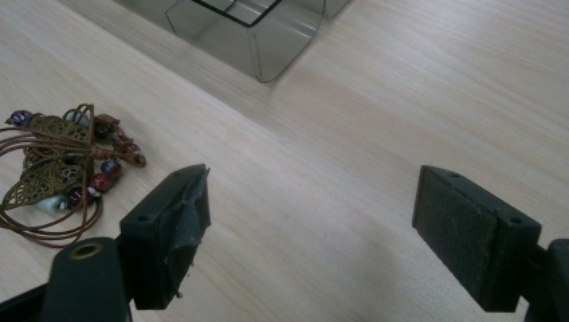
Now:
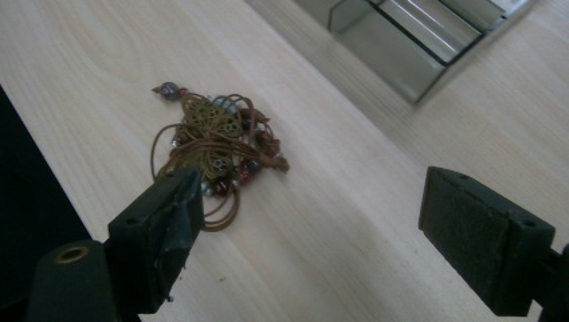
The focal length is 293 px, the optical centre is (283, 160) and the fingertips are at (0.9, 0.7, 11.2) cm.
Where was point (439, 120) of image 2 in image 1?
[294, 91]
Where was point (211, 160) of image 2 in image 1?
[59, 171]
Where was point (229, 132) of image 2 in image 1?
[78, 140]
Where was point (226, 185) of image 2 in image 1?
[81, 194]
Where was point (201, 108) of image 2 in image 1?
[50, 125]
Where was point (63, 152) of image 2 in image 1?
out of view
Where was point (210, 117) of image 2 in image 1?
[58, 131]
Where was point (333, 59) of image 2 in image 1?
[190, 61]
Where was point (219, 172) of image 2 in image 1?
[68, 181]
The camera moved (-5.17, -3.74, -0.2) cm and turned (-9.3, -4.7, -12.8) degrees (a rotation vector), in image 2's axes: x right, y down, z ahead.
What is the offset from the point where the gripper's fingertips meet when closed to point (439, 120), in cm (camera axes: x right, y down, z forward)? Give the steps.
Match in image 1: (294, 91)
Lens distortion: small
With the camera's turn undone = (294, 91) rotated by (9.3, 4.7, 12.8) degrees = (341, 45)
Parallax in x = 341 - 439 = -98 px
Pixels from centre = 341 - 283 = 58 px
Depth = (focal length * move right - pixels from centre * move ahead) / parallax = (293 * (-5.17) - 58 * (-0.2)) / (-98) = (-1514.81 - (-11.6)) / (-98) = -1503.21 / (-98) = 15.3 cm
Right of the camera = (x - centre x) * depth / focal length = (439 - 283) * 15.3 / 293 = 8.1 cm
Down from the camera = (y - centre y) * depth / focal length = (120 - 160) * 15.3 / 293 = -2.1 cm
Offset = (right, down, depth) - fingertips = (8.1, -2.1, 15.3) - (0.9, 0.7, 11.2) = (7.2, -2.8, 4.1) cm
If I closed now, would that point be between the fingertips? no
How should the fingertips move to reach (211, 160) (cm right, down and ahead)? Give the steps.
Match in image 1: (59, 171)
Lens distortion: small
With the camera's turn undone = (59, 171) rotated by (9.3, 4.7, 12.8) degrees = (99, 79)
Parallax in x = 99 - 211 = -112 px
Pixels from centre = 99 - 283 = -184 px
Depth = (focal length * move right - pixels from centre * move ahead) / parallax = (293 * (-5.17) - (-184) * (-0.2)) / (-112) = (-1514.81 - 36.8) / (-112) = -1551.61 / (-112) = 13.9 cm
Right of the camera = (x - centre x) * depth / focal length = (211 - 283) * 13.9 / 293 = -3.4 cm
Down from the camera = (y - centre y) * depth / focal length = (160 - 160) * 13.9 / 293 = 0.0 cm
Offset = (right, down, depth) - fingertips = (-3.4, 0.0, 13.9) - (0.9, 0.7, 11.2) = (-4.3, -0.7, 2.7) cm
If I closed now, would that point be between the fingertips? no
